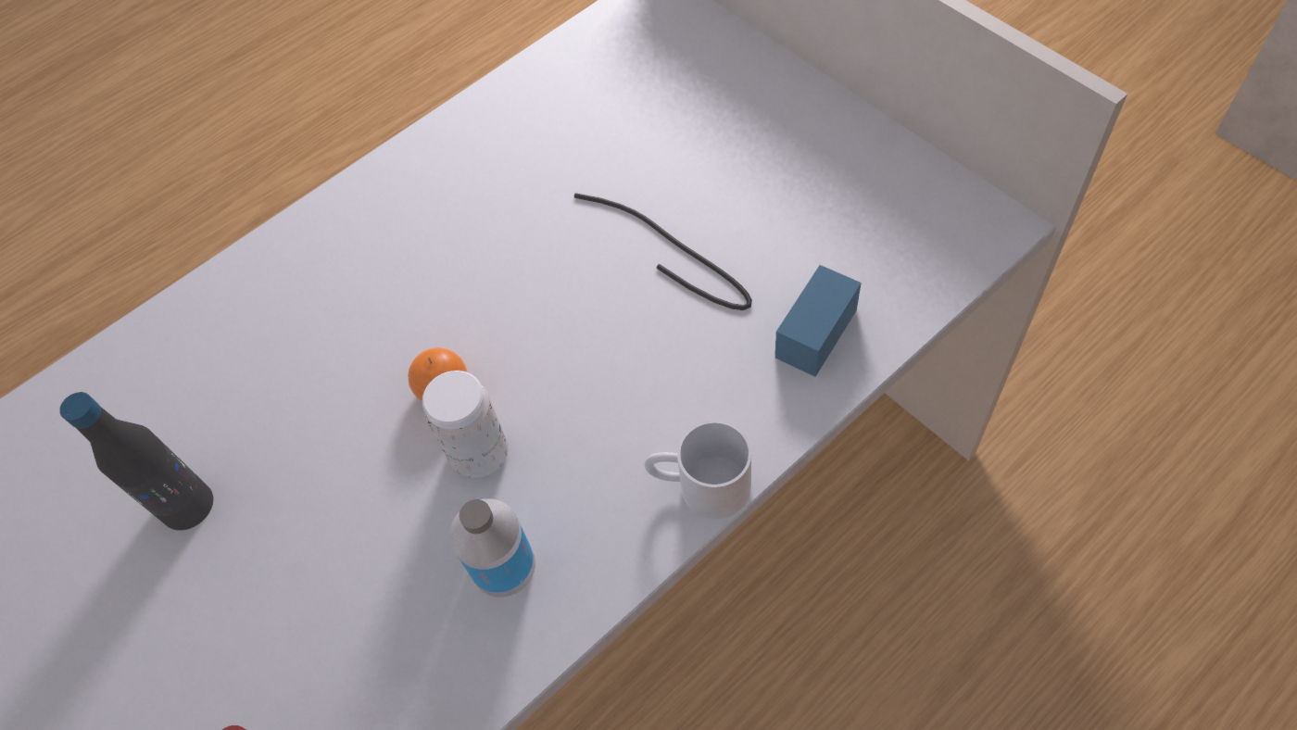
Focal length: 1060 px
Between the block at pixel (817, 320) and pixel (893, 398), which is at greater depth? Answer in a sentence. -> Of the pair the block at pixel (817, 320) and pixel (893, 398), the one farther out is pixel (893, 398).
What is the direct line distance between pixel (1115, 91) and the bottle at pixel (140, 464)? Answer in a sentence. -> The direct distance between pixel (1115, 91) and the bottle at pixel (140, 464) works out to 107.0 cm.
Pixel (145, 480) and pixel (747, 524): which of them is farther from the lens? Answer in a sentence. -> Of pixel (145, 480) and pixel (747, 524), the camera is farther from pixel (747, 524).
Work out how far the bottle at pixel (140, 464) is from the camera's viewpoint. Answer in a sentence. -> Relative to the camera, the bottle at pixel (140, 464) sits at a depth of 105.1 cm.
what is the distance from camera to pixel (480, 27) minus the distance to pixel (336, 669)
Answer in a sentence. -> Relative to pixel (336, 669), pixel (480, 27) is further back by 141.6 cm.
Of the two, pixel (1115, 91) and pixel (480, 301), which is closest to the camera? Answer in a sentence. -> Out of pixel (1115, 91) and pixel (480, 301), closest to the camera is pixel (1115, 91).
